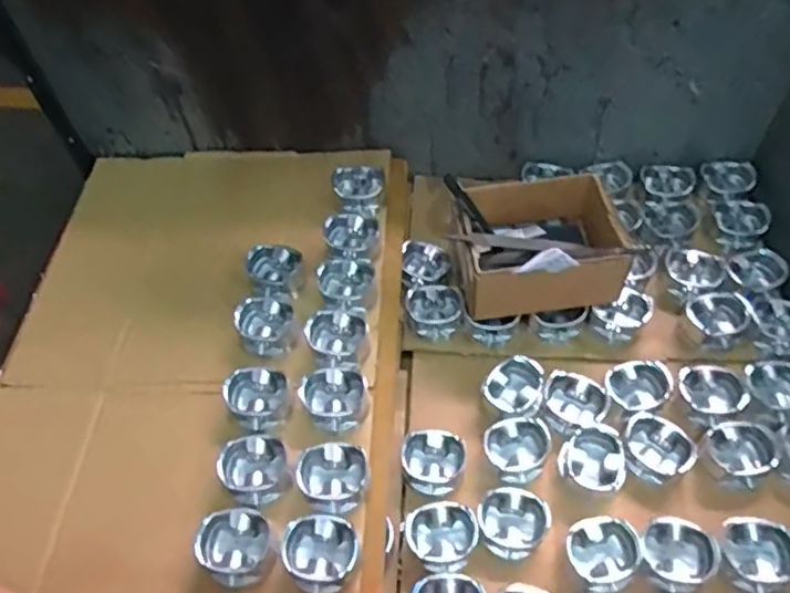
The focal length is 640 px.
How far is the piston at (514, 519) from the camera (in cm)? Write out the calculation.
Edge pixels: (478, 520), (551, 520)
Real span ~ 8.2 cm
Apparent span = 551 - 478 = 73 px
Distance from the camera = focal length * real span / apparent span = 640 * 8.2 / 73 = 71.9 cm
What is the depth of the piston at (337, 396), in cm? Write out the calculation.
Edge pixels: (298, 397), (368, 397)
Real span ~ 8.3 cm
Apparent span = 368 - 298 = 70 px
Distance from the camera = focal length * real span / apparent span = 640 * 8.3 / 70 = 75.9 cm
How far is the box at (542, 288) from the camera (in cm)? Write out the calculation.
Edge pixels: (456, 245), (631, 244)
Real span ~ 22.9 cm
Apparent span = sqrt((631 - 456)**2 + (245 - 244)**2) = 175 px
Distance from the camera = focal length * real span / apparent span = 640 * 22.9 / 175 = 83.7 cm
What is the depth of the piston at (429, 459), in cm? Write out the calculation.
Edge pixels: (433, 429), (433, 497)
Real span ~ 8.2 cm
Apparent span = 497 - 429 = 68 px
Distance from the camera = focal length * real span / apparent span = 640 * 8.2 / 68 = 77.2 cm
